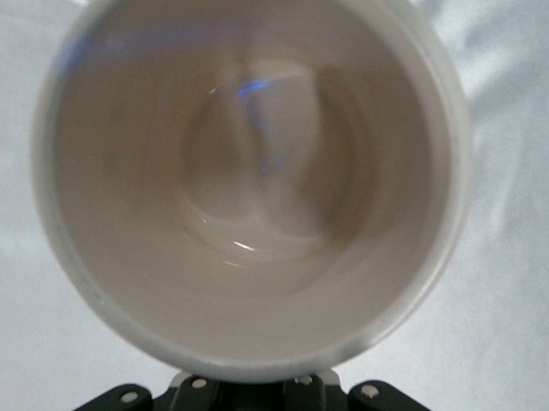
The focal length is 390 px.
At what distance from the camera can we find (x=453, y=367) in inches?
10.49

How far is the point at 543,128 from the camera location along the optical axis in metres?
0.253

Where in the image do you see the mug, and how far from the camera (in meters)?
(245, 165), 0.163 meters

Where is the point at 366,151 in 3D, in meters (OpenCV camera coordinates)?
(0.037, -0.022, 0.158)

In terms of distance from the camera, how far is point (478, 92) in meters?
0.248

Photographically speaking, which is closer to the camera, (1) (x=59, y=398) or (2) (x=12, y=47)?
(2) (x=12, y=47)

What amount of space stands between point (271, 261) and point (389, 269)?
4.8 cm

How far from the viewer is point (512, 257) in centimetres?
26.0

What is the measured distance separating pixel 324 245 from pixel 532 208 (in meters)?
0.183

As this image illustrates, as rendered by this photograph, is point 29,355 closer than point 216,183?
No

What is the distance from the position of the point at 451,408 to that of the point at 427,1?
27.4 centimetres

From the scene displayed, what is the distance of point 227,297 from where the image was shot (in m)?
0.118

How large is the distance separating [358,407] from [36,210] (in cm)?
22.8

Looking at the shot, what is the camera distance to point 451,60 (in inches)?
9.19

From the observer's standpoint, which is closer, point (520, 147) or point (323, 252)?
point (323, 252)

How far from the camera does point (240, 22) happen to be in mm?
119

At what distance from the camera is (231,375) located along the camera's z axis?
0.094 m

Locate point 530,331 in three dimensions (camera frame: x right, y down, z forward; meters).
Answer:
(0.179, 0.088, 0.266)
